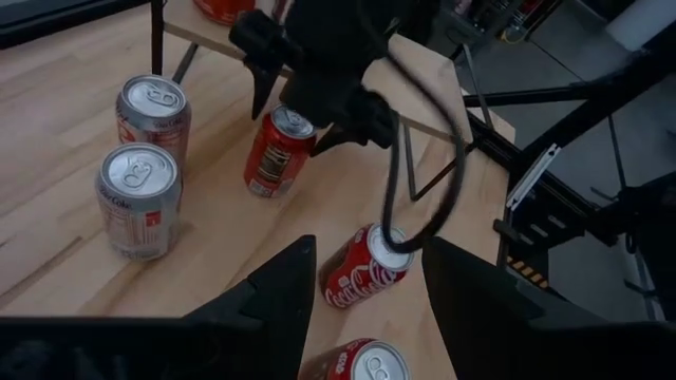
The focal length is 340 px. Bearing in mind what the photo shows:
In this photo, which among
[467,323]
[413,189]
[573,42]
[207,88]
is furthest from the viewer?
[573,42]

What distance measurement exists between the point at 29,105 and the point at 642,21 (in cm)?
550.1

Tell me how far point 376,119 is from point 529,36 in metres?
4.449

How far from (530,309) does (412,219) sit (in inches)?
19.36

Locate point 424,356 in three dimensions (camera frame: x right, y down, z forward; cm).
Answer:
(10.6, 20.6, 42.9)

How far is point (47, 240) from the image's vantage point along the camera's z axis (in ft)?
1.069

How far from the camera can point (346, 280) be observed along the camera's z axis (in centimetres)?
36.2

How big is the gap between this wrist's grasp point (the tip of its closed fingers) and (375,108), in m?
0.234

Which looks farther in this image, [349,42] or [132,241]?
[132,241]

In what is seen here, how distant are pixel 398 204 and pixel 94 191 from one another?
15.94 inches

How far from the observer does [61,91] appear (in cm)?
41.1

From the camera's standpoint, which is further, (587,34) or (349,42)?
(587,34)

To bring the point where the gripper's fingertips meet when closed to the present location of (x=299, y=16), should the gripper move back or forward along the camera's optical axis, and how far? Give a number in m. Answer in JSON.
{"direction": "forward", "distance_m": 0.116}

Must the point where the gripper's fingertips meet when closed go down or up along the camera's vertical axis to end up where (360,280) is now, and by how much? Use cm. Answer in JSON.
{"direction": "down", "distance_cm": 7.0}

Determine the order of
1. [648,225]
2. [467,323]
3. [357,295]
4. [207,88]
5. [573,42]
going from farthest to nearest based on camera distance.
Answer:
[573,42]
[648,225]
[207,88]
[357,295]
[467,323]

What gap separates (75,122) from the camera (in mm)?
398

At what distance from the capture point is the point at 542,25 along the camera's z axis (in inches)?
164.65

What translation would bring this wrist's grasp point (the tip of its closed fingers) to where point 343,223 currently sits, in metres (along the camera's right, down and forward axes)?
(-0.005, 0.024, 0.376)

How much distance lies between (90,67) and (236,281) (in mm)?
346

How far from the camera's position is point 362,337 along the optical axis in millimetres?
408

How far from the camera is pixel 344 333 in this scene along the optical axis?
401 mm

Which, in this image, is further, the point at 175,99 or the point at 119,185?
the point at 175,99

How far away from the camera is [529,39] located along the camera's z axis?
3915 mm

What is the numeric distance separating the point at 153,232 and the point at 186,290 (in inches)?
3.30

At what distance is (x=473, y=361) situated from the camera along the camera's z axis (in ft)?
0.247

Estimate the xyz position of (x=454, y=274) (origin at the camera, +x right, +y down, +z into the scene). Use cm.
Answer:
(2.8, 2.0, 8.3)

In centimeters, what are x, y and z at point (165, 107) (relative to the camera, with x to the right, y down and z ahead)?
(-16.3, -8.0, 31.6)
